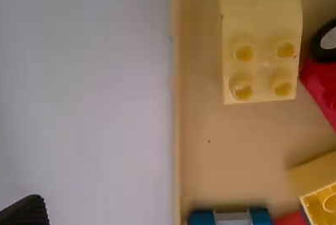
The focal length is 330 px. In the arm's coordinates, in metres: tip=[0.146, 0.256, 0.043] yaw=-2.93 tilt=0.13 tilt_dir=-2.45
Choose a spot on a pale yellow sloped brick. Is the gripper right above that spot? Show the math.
Pale yellow sloped brick: at (261, 43)
Spot straight below the gripper: (183, 114)
Error right in the image ≈ 0.031 m
Error up in the image ≈ 0.037 m
Image right, in the arm's axes = (cos(yaw), sin(yaw)) = (cos(-2.93), sin(-2.93)) = (-0.978, -0.210)
Image up, in the arm's axes = (-sin(yaw), cos(yaw)) = (0.210, -0.978)
Move = error right × image right + error up × image up = 0.031 × (-0.978, -0.210) + 0.037 × (0.210, -0.978) = (-0.023, -0.043) m
Goal = tip + move = (0.146, 0.256) + (-0.023, -0.043) = (0.123, 0.213) m
Distance to move = √((-0.023)² + (-0.043)²) = 0.049 m
Lined up (within 0.02 m)? 0.049 ≥ 0.02, so no
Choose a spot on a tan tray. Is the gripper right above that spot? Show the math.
Tan tray: at (179, 124)
Spot straight below the gripper: (183, 114)
Error right in the image ≈ -0.001 m
Error up in the image ≈ -0.007 m
Image right, in the arm's axes = (cos(yaw), sin(yaw)) = (cos(-2.93), sin(-2.93)) = (-0.978, -0.210)
Image up, in the arm's axes = (-sin(yaw), cos(yaw)) = (0.210, -0.978)
Move = error right × image right + error up × image up = -0.001 × (-0.978, -0.210) + (-0.007) × (0.210, -0.978) = (0.000, 0.007) m
Goal = tip + move = (0.146, 0.256) + (0.000, 0.007) = (0.146, 0.263) m
Distance to move = √(0.000² + 0.007²) = 0.007 m
Lined up (within 0.02 m)? 0.007 < 0.02, so yes
